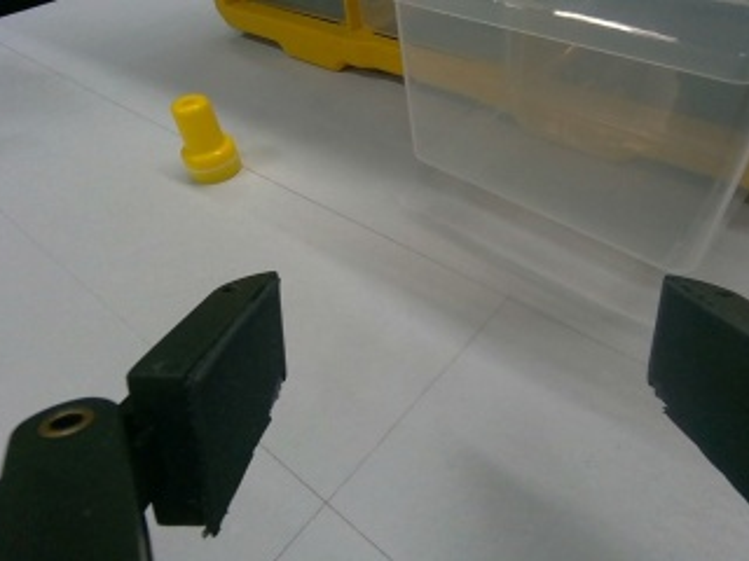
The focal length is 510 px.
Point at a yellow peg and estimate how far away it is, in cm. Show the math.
Position in the image: (209, 155)
Edges: (184, 148), (222, 129)
Span in the image = sqrt((222 - 184)**2 + (148 - 129)**2) = 42 px
Real span ~ 2.0 cm
Depth = focal length * real span / span in the image = 510 * 2.0 / 42 = 24.3 cm
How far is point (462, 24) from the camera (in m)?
0.152
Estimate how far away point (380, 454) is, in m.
0.150
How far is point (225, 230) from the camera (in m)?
0.227
